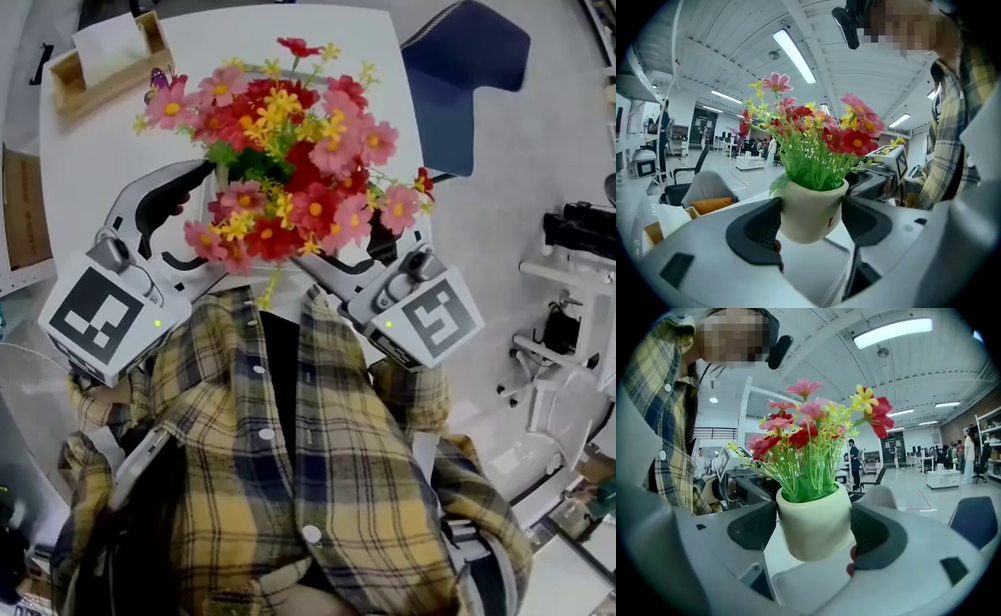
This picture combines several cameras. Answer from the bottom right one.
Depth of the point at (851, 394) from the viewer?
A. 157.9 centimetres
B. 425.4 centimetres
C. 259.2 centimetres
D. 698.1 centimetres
C
